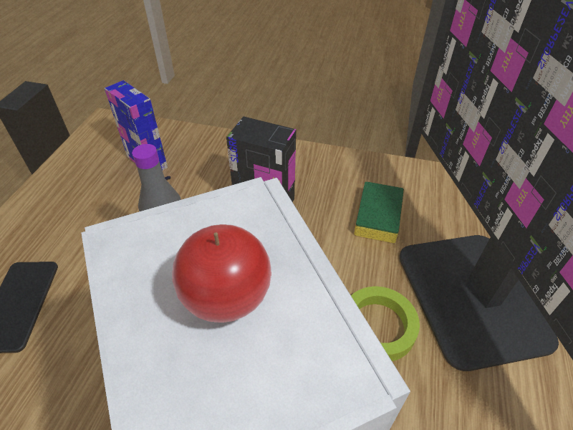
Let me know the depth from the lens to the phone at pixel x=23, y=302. approx. 66.1 centimeters
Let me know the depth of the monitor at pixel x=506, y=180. approx. 55.1 centimeters
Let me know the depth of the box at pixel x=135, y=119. approx. 76.8 centimeters
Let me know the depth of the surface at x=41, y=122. approx. 173.1 centimeters
